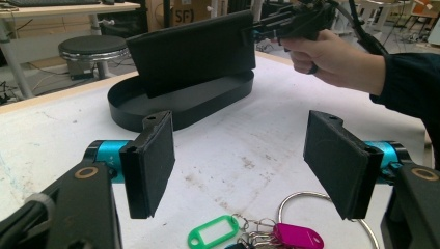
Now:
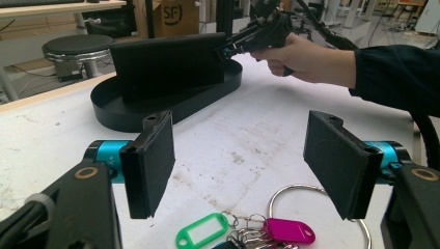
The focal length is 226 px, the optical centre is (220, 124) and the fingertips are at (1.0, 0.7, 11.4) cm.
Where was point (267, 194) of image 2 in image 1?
[276, 200]
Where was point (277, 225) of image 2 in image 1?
[286, 230]
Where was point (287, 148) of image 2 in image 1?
[297, 156]
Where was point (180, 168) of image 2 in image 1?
[191, 170]
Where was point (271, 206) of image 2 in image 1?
[281, 211]
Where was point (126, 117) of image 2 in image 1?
[140, 117]
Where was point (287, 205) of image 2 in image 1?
[297, 212]
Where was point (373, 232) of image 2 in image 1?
[378, 239]
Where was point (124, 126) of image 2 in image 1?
[137, 126]
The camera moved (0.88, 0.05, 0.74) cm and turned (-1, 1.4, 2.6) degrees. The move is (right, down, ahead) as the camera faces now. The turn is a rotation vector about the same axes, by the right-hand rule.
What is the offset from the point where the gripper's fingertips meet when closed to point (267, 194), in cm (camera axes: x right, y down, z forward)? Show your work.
In image 1: (276, 200)
Lens distortion: small
With the camera's turn undone = (276, 200) rotated by (1, -1.4, -2.6) degrees = (273, 193)
Shift in x = 273 - 267 = 6 px, too small to triangulate
Depth by eye ≈ 23.4 cm
Right of the camera = (x - centre x) × depth / focal length = (267 - 220) × 23.4 / 226 = 4.9 cm
Down from the camera = (y - centre y) × depth / focal length = (194 - 124) × 23.4 / 226 = 7.2 cm
Offset = (right, down, depth) - fingertips = (4.9, 7.2, 23.4) - (1.0, 0.7, 11.4) = (3.9, 6.5, 12.0) cm
Would the fingertips close on that exact spot? no
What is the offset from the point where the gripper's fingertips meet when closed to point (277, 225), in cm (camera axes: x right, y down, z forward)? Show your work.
In image 1: (286, 230)
Lens distortion: small
With the camera's turn undone = (286, 230) rotated by (1, -1.4, -2.6) degrees = (284, 222)
Shift in x = 284 - 277 = 7 px, too small to triangulate
Depth by eye ≈ 19.2 cm
Right of the camera = (x - centre x) × depth / focal length = (277 - 220) × 19.2 / 226 = 4.8 cm
Down from the camera = (y - centre y) × depth / focal length = (225 - 124) × 19.2 / 226 = 8.6 cm
Offset = (right, down, depth) - fingertips = (4.8, 8.6, 19.2) - (1.0, 0.7, 11.4) = (3.8, 7.9, 7.8) cm
Would the fingertips close on that exact spot? no
